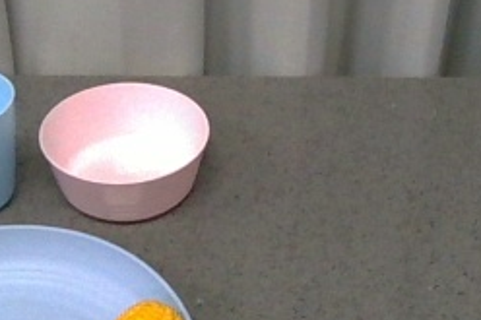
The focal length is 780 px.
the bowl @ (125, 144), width I'd say 0.115 m.
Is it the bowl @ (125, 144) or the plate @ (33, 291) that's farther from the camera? The bowl is the more distant one.
